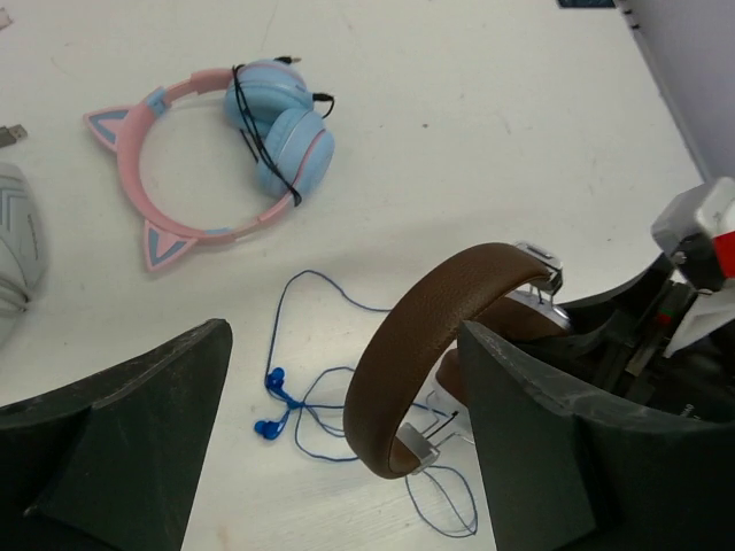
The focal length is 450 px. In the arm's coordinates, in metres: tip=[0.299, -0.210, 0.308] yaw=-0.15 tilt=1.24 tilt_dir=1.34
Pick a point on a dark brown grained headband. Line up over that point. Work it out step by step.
Dark brown grained headband: at (457, 292)
Where the gripper would land: (280, 402)
Gap right in the picture: about 0.065 m
Gap up in the picture: about 0.033 m
Picture right, in the arm's axes = (cos(yaw), sin(yaw)) = (cos(-0.15), sin(-0.15)) = (0.989, -0.149)
Picture up, in the arm's axes = (-sin(yaw), cos(yaw)) = (0.149, 0.989)
Move = gap right * picture right + gap up * picture up = 0.065 * (0.989, -0.149) + 0.033 * (0.149, 0.989) = (0.069, 0.023) m
New position = tip + move = (0.299, -0.210) + (0.069, 0.023) = (0.368, -0.187) m
Distance to move = sqrt(0.069^2 + 0.023^2) = 0.073 m
Already lined up (within 0.02 m)? 0.073 >= 0.02, so no
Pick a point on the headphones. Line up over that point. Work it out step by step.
Headphones: at (269, 100)
Where the gripper would land: (280, 402)
Gap right in the picture: about -0.033 m
Gap up in the picture: about 0.267 m
Picture right, in the arm's axes = (cos(yaw), sin(yaw)) = (cos(-0.15), sin(-0.15)) = (0.989, -0.149)
Picture up, in the arm's axes = (-sin(yaw), cos(yaw)) = (0.149, 0.989)
Move = gap right * picture right + gap up * picture up = -0.033 * (0.989, -0.149) + 0.267 * (0.149, 0.989) = (0.007, 0.269) m
New position = tip + move = (0.299, -0.210) + (0.007, 0.269) = (0.306, 0.059) m
Distance to move = sqrt(0.007^2 + 0.269^2) = 0.269 m
Already lined up (within 0.02 m)? 0.269 >= 0.02, so no
